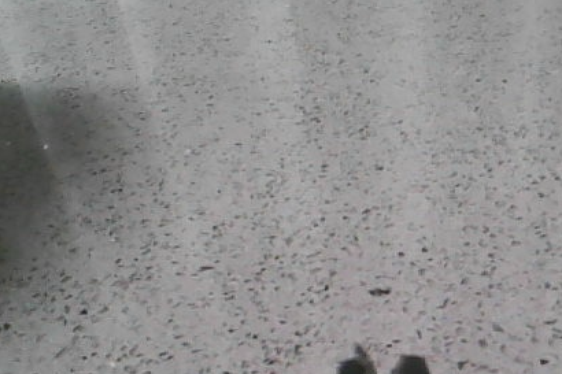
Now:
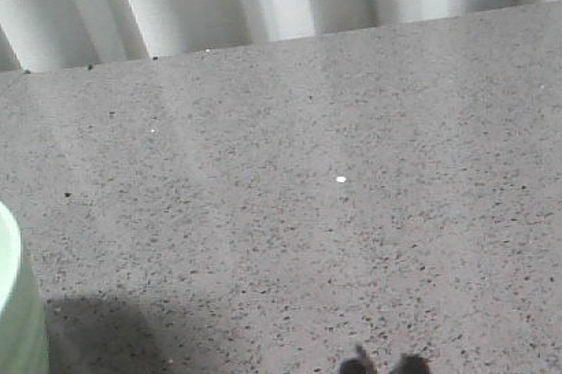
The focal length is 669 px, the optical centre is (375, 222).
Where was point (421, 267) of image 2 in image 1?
[363, 84]
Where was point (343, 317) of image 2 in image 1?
[271, 116]
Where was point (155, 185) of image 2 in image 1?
[79, 8]
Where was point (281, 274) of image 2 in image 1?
[208, 81]
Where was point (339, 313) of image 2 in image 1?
[267, 113]
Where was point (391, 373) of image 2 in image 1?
on the gripper
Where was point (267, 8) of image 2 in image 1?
out of view
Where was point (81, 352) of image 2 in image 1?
out of view
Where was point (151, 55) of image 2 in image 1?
out of view
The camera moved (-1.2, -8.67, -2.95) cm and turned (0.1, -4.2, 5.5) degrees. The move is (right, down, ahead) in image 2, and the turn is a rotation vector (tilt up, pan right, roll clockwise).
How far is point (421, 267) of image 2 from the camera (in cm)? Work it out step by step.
In image 1: (363, 84)
Lens distortion: small
With the camera's turn undone = (363, 84) rotated by (-0.1, 4.2, -5.5) degrees = (399, 85)
Disparity in y = 85 - 267 = -182 px
Pixels from centre = 85 - 222 = -137 px
Depth = (focal length * move down - pixels from centre * move ahead) / disparity = (669 * (-8.67) - (-137) * (-2.95)) / (-182) = (-5800.23 - 404.15) / (-182) = -6204.38 / (-182) = 34.1 cm
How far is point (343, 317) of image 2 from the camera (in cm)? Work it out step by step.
In image 1: (271, 116)
Lens distortion: small
With the camera's turn undone = (271, 116) rotated by (-0.1, 4.2, -5.5) degrees = (311, 126)
Disparity in y = 126 - 317 = -191 px
Pixels from centre = 126 - 222 = -96 px
Depth = (focal length * move down - pixels from centre * move ahead) / disparity = (669 * (-8.67) - (-96) * (-2.95)) / (-191) = (-5800.23 - 283.2) / (-191) = -6083.43 / (-191) = 31.9 cm
